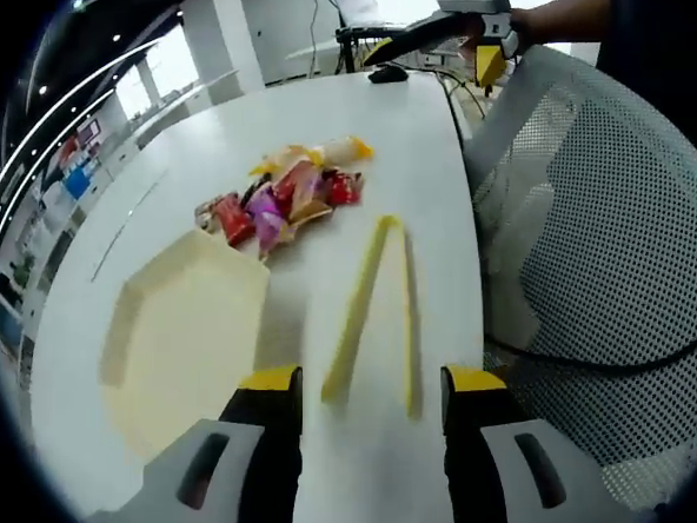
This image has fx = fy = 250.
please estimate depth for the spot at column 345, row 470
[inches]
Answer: About 4.2 in from the camera.
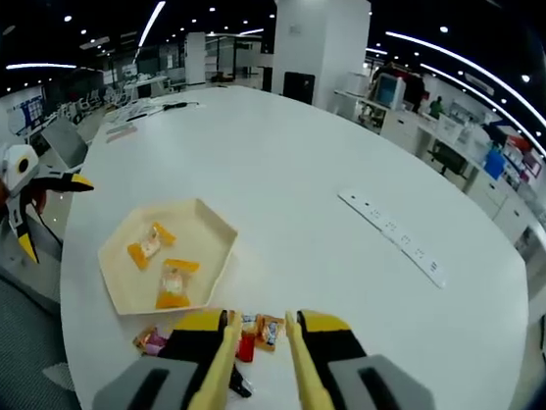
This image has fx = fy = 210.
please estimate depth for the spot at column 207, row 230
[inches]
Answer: About 12.3 in from the camera.
